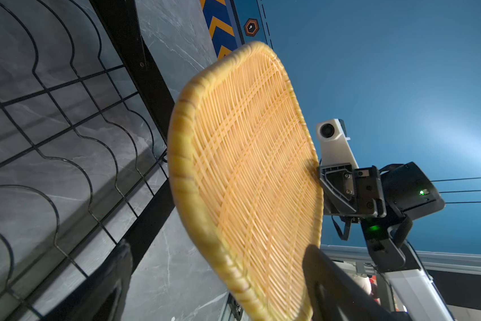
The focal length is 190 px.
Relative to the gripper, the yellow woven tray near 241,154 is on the right.
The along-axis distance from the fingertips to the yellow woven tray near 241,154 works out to 3.3 inches.
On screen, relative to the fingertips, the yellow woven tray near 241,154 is higher.
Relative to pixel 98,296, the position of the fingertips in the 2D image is higher.
